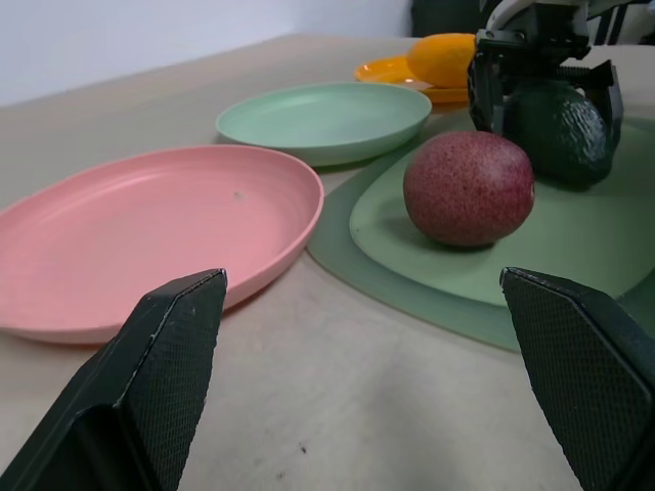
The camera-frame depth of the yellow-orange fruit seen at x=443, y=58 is 0.431 metres.
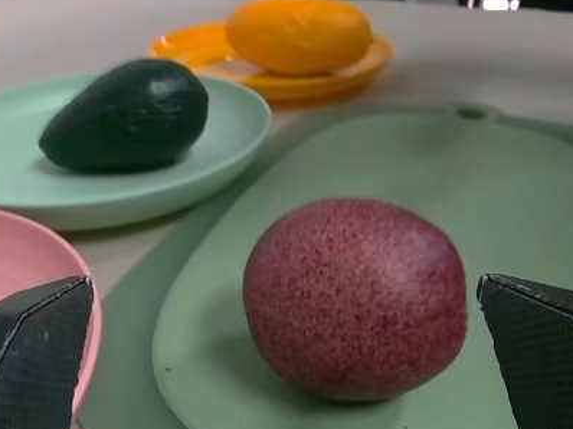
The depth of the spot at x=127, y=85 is 0.278 metres.
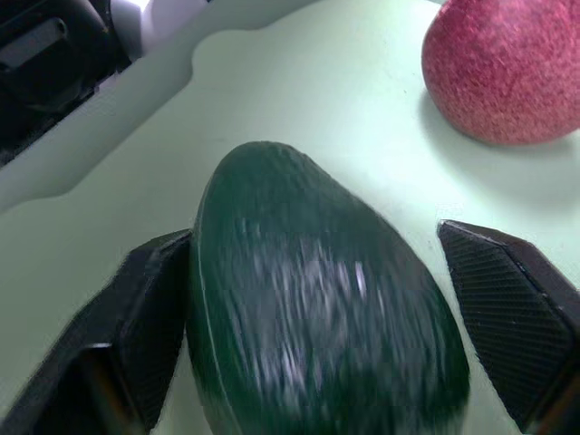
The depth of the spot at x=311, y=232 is 0.072 metres.
